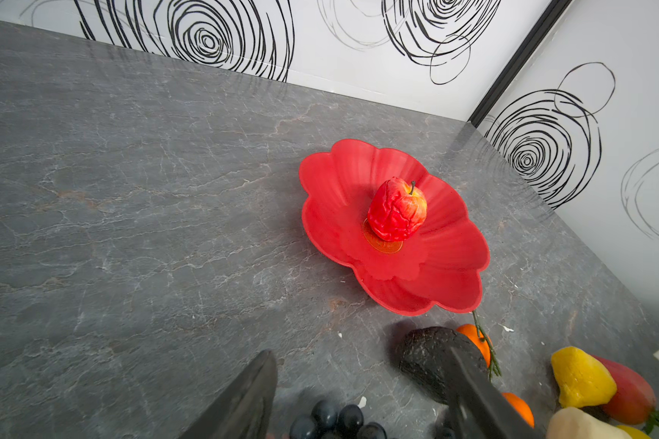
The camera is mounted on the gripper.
Q: Of the two upright gridlines in a rule-of-thirds overlay, which one, left or right, is more distant from the small yellow fruit seen at (587, 384)?
(1) right
(2) left
A: 2
Q: If the robot turned its wrist camera as little as possible so that the small yellow fruit seen at (587, 384) ended up dead centre, would it turn left or right?
(1) left
(2) right
A: 2
